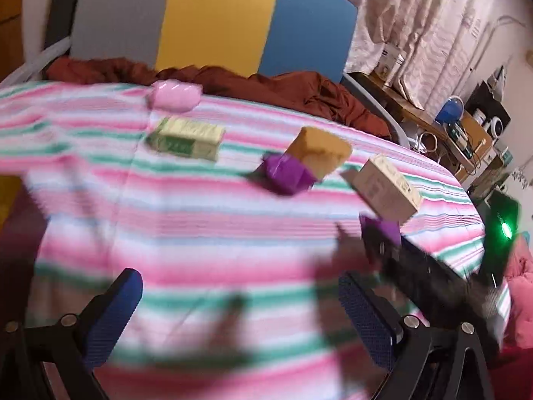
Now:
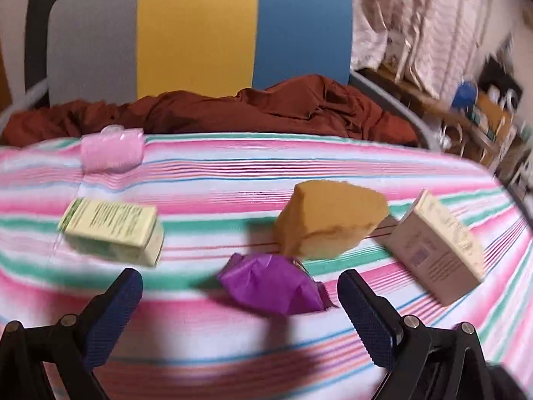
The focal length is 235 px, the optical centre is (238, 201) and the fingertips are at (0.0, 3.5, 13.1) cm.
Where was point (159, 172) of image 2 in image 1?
[208, 116]
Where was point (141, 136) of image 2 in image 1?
[199, 89]
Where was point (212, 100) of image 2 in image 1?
[241, 78]
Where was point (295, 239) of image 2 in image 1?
[298, 157]
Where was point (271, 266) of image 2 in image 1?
[290, 159]
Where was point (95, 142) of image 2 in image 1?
[164, 87]
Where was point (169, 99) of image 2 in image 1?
[210, 70]
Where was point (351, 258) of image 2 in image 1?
[329, 183]
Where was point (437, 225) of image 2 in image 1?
[386, 172]
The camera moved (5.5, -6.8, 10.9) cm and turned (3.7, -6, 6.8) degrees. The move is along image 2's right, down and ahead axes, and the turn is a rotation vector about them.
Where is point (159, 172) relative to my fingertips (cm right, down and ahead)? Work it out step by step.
In image 1: (208, 116)
Lens distortion: small
Without the rotation = (208, 116) rotated by (-3.7, 6, -6.8) degrees = (224, 136)
Disparity in x = 224 − 159 = 65 px
Pixels from centre = 224 − 238 = -14 px
Depth = (focal length × move right − pixels from centre × move ahead) ÷ disparity = (235 × 5.5 − (-14) × 10.9) ÷ 65 = (1292.5 − (-152.6)) ÷ 65 = 1445.1 ÷ 65 = 22.2 cm
Right of the camera ≈ -7.8 cm
Down from the camera ≈ -2.9 cm
From the fingertips = (right, down, depth) − fingertips = (-7.8, -2.9, 22.2) − (0.0, 3.5, 13.1) = (-7.8, -6.4, 9.1) cm
Would the fingertips close on that exact spot? no
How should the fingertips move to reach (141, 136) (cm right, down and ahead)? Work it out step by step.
In image 1: (199, 89)
Lens distortion: significant, but it mostly cancels in the depth
Without the rotation = (199, 89) rotated by (-3.7, 6, -6.8) degrees = (213, 112)
Disparity in x = 213 − 141 = 72 px
Pixels from centre = 213 − 238 = -25 px
Depth = (focal length × move right − pixels from centre × move ahead) ÷ disparity = (235 × 5.5 − (-25) × 10.9) ÷ 72 = (1292.5 − (-272.5)) ÷ 72 = 1565 ÷ 72 = 21.7 cm
Right of the camera ≈ -9.9 cm
Down from the camera ≈ -6.6 cm
From the fingertips = (right, down, depth) − fingertips = (-9.9, -6.6, 21.7) − (0.0, 3.5, 13.1) = (-9.9, -10.1, 8.6) cm
Would the fingertips close on that exact spot? no
